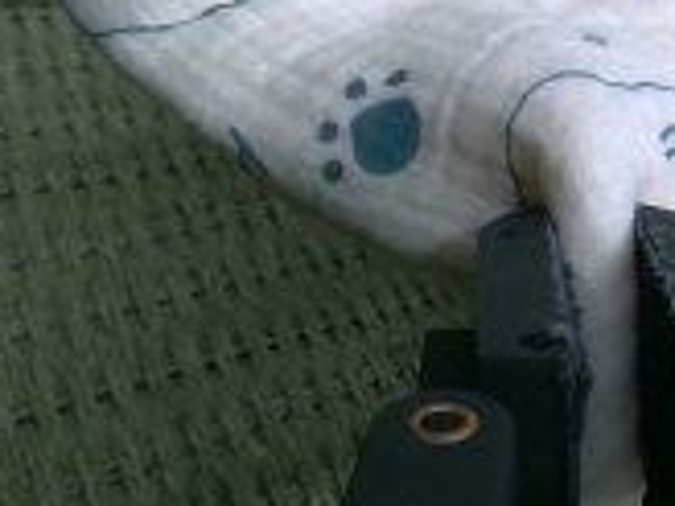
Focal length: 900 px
The z-distance from the camera to the cloth at column 611, row 104 is 10.4cm.
From the viewpoint of this photo, pixel column 298, row 421 is 28.5cm away.
Pixel column 471, row 442 has a depth from the camera of 6.6cm.
Of pixel column 63, row 100 and pixel column 269, row 479, nearest the camera position is pixel column 269, row 479.
